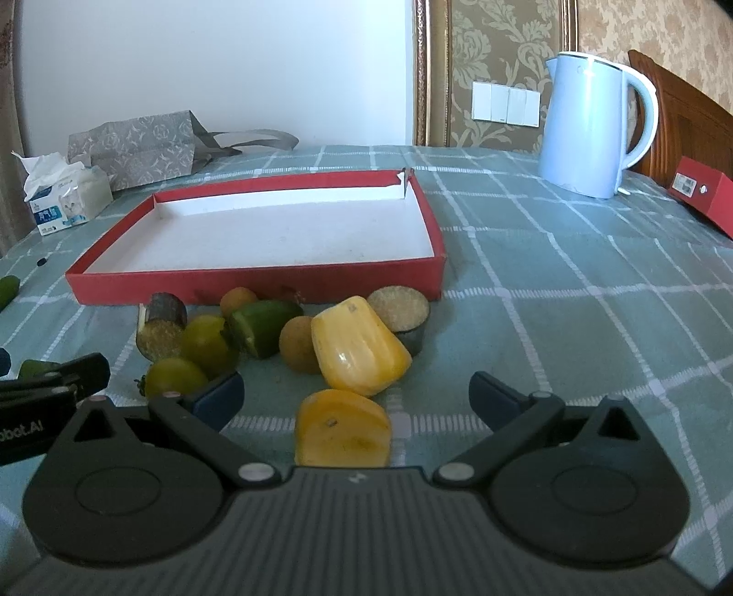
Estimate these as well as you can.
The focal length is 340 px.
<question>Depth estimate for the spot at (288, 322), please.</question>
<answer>Depth: 18.7 centimetres.</answer>
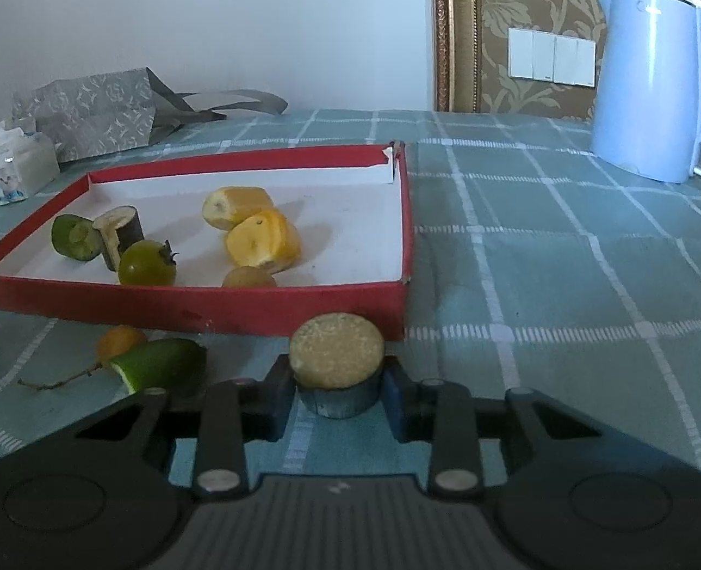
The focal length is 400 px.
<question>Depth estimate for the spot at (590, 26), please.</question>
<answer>Depth: 52.9 centimetres.</answer>
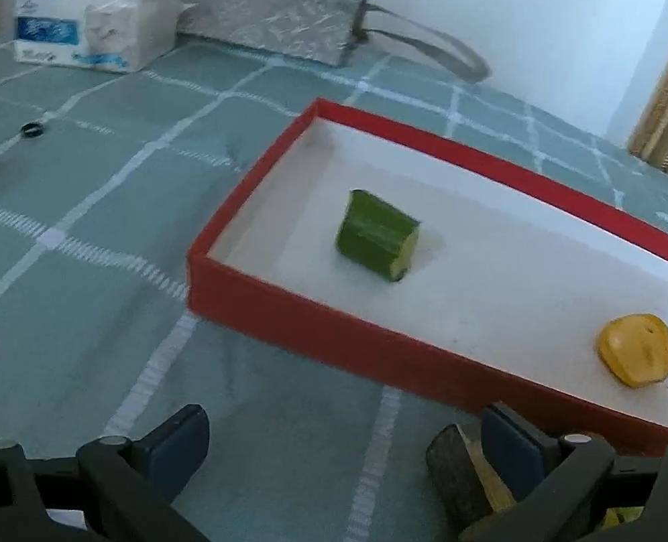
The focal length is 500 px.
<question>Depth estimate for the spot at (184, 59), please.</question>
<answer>Depth: 43.2 centimetres.</answer>
